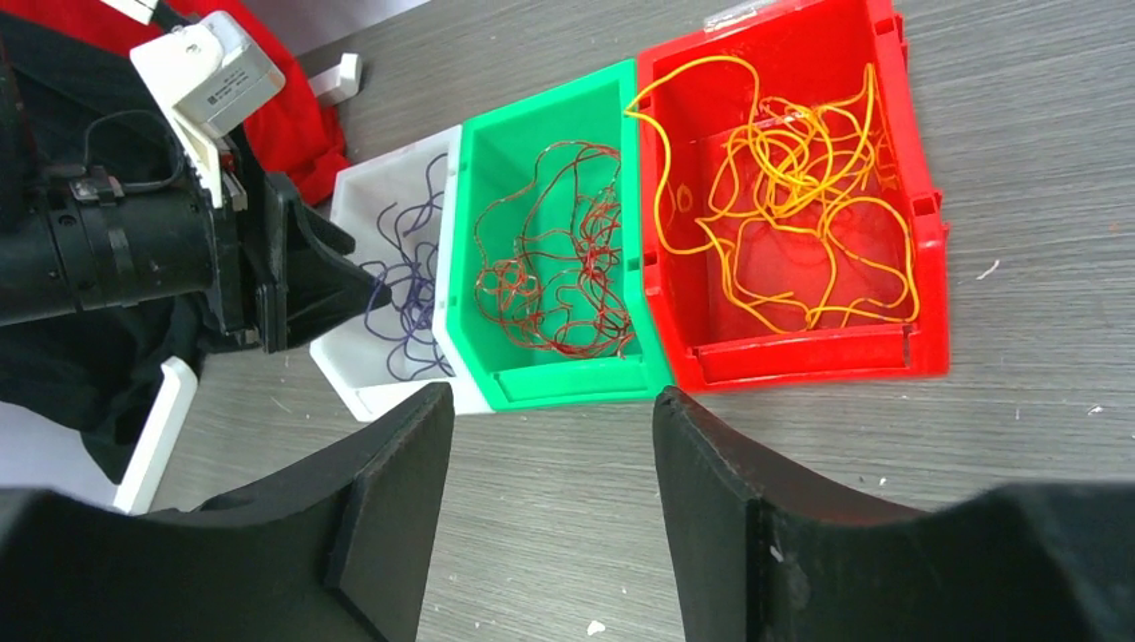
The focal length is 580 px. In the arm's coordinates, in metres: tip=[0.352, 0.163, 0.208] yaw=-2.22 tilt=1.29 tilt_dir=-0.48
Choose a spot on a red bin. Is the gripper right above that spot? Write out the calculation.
Red bin: pixel (803, 353)
Going straight down, the gripper lands at: (739, 477)
Offset right in the image ≈ 0.046 m
Offset up in the image ≈ 0.047 m
Image right, in the arm's axes = (cos(yaw), sin(yaw)) = (cos(-2.22), sin(-2.22)) = (-0.605, -0.797)
Image up, in the arm's axes = (-sin(yaw), cos(yaw)) = (0.797, -0.605)
Move = offset right · image right + offset up · image up = 0.046 · (-0.605, -0.797) + 0.047 · (0.797, -0.605) = (0.010, -0.065) m
Target = tip + move = (0.352, 0.163) + (0.010, -0.065) = (0.362, 0.098) m
Distance to move = √(0.010² + (-0.065)²) = 0.066 m
Lined up (within 0.02 m)? 0.066 ≥ 0.02, so no
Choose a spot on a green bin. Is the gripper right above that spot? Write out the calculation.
Green bin: pixel (536, 381)
Going straight down, the gripper lands at: (739, 477)
Offset right in the image ≈ -0.100 m
Offset up in the image ≈ 0.056 m
Image right, in the arm's axes = (cos(yaw), sin(yaw)) = (cos(-2.22), sin(-2.22)) = (-0.605, -0.797)
Image up, in the arm's axes = (-sin(yaw), cos(yaw)) = (0.797, -0.605)
Move = offset right · image right + offset up · image up = -0.100 · (-0.605, -0.797) + 0.056 · (0.797, -0.605) = (0.105, 0.046) m
Target = tip + move = (0.352, 0.163) + (0.105, 0.046) = (0.457, 0.209) m
Distance to move = √(0.105² + 0.046²) = 0.115 m
Lined up (within 0.02 m)? 0.115 ≥ 0.02, so no
